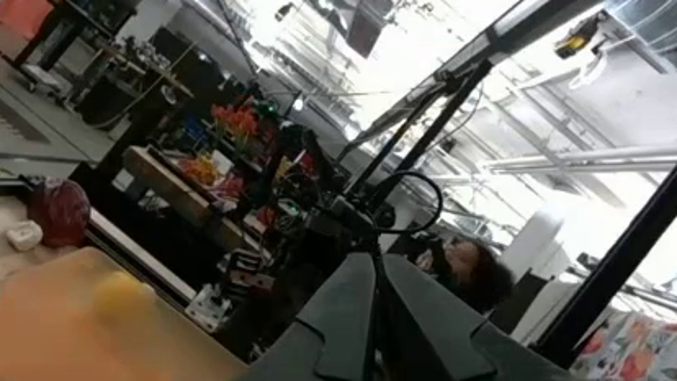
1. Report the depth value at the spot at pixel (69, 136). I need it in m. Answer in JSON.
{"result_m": 4.76}
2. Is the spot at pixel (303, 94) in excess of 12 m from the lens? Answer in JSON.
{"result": false}
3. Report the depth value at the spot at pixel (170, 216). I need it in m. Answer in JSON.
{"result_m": 1.77}
